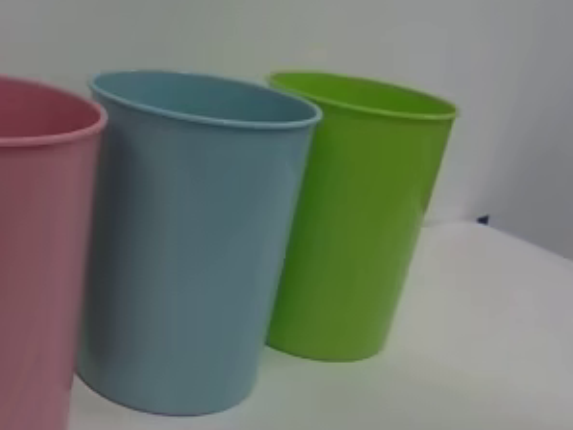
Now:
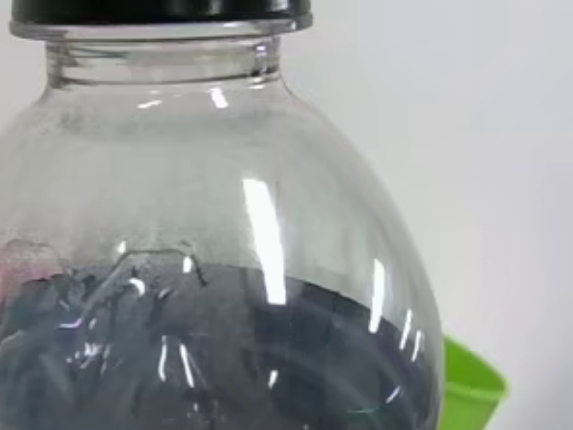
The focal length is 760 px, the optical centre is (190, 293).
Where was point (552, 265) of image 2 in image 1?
[501, 4]
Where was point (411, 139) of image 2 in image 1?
out of view
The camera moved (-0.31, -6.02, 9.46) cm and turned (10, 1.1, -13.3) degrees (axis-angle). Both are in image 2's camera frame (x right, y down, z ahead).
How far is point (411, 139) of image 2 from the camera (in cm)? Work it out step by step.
Same point in image 1: out of view, so can't triangulate
Depth ≈ 64.9 cm
